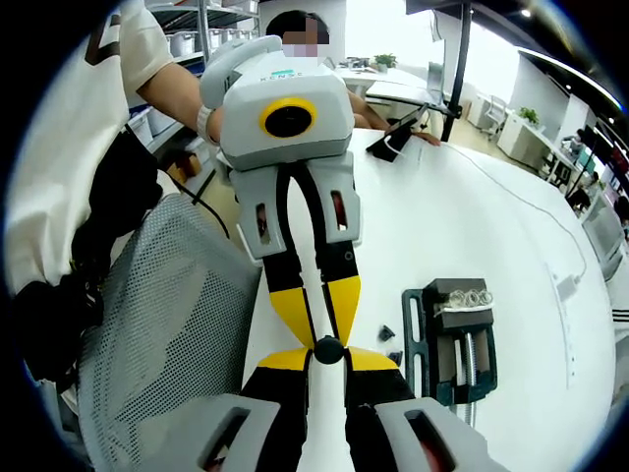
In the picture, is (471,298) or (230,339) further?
(230,339)

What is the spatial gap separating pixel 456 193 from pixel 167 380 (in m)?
0.563

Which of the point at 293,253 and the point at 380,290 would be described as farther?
the point at 380,290

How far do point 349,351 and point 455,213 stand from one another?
0.350 m

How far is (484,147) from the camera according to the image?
2394mm

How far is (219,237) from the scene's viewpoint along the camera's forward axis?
22.5 centimetres

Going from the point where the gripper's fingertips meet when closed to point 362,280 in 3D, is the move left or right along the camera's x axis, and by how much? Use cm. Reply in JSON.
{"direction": "right", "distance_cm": 4.5}

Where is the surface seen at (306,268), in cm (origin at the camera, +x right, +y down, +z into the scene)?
(-2.4, 2.5, 27.4)

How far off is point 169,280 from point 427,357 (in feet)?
0.975

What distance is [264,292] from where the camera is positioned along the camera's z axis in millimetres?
255

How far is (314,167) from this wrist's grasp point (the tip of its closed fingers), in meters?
0.115

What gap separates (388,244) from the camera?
0.966ft

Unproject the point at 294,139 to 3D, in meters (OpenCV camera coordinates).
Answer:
(-0.016, -0.058, 0.097)

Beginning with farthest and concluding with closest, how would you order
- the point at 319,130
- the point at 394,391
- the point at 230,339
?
the point at 230,339
the point at 319,130
the point at 394,391

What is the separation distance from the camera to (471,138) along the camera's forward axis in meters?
2.561

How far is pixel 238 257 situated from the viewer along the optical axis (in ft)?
0.826

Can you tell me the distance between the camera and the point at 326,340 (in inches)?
4.63

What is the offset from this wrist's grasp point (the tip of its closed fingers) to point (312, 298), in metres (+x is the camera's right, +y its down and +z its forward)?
(-0.019, -0.002, 0.124)

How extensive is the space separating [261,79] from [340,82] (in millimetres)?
36

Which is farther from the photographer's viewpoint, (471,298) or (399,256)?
(399,256)

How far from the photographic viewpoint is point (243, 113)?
7.5 centimetres

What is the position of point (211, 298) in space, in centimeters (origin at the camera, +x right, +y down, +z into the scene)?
(-13.8, 6.0, 22.5)

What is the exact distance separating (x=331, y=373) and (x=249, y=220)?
0.177 metres

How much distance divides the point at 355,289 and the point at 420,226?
0.795 feet

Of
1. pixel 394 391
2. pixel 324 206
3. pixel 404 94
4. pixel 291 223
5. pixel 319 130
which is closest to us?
pixel 394 391

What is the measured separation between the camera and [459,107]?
545 mm

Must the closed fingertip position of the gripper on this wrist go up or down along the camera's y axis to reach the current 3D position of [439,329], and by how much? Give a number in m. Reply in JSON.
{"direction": "down", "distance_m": 0.024}
